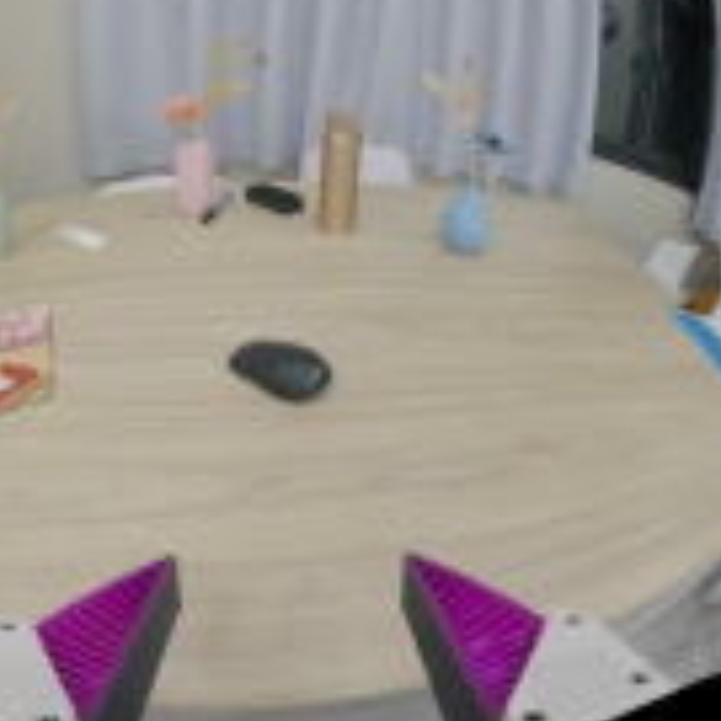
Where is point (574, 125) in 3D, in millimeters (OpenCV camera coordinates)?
(824, -873, 1442)

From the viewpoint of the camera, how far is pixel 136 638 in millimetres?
90

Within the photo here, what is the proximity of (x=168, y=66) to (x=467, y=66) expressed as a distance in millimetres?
892

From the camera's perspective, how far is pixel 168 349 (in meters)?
0.49

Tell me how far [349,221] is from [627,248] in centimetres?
168.7

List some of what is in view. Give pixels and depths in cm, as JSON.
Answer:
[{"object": "brown cylinder", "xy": [339, 178], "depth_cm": 73.1}, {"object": "dark mouse", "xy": [280, 371], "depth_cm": 44.4}, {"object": "light wooden oval table", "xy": [499, 408], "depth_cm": 49.1}]

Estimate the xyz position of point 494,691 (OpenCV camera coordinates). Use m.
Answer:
(0.032, 0.069, 0.078)

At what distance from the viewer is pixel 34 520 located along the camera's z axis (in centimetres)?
29.4

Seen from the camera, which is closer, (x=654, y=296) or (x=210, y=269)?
(x=210, y=269)

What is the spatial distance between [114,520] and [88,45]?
1.29 meters

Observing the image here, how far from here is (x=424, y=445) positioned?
1.420 ft

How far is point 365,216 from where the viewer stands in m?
0.89

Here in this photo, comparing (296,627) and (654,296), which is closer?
(296,627)

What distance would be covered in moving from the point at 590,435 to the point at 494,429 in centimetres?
12.6

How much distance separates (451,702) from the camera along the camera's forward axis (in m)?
0.09

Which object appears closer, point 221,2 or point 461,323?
point 461,323

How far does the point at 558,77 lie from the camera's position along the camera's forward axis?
1302mm

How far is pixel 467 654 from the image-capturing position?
9.4 cm
